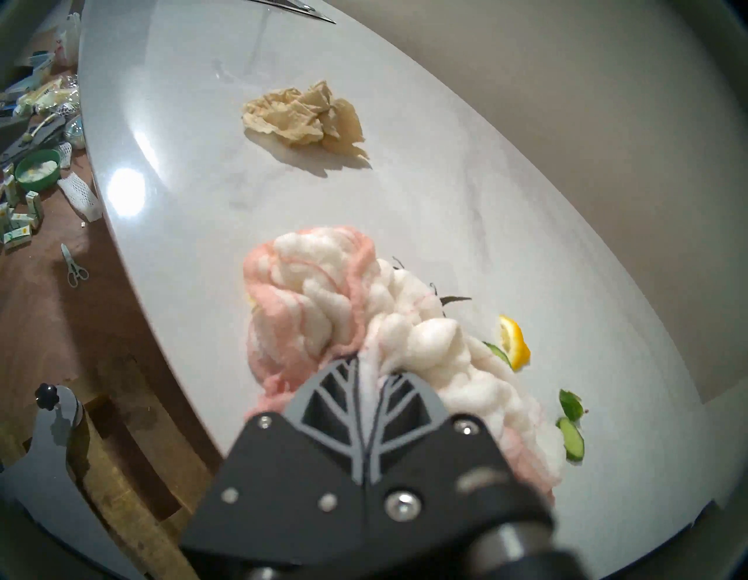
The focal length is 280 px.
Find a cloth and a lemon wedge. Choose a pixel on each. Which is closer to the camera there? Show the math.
Cloth: at (343, 307), depth ~ 10.0 cm
Lemon wedge: at (512, 339), depth ~ 18.1 cm
Depths: 10.0 < 18.1
Closer to the camera: cloth
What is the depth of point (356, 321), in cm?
10.2
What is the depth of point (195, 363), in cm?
9.3
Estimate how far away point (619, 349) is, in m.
0.299
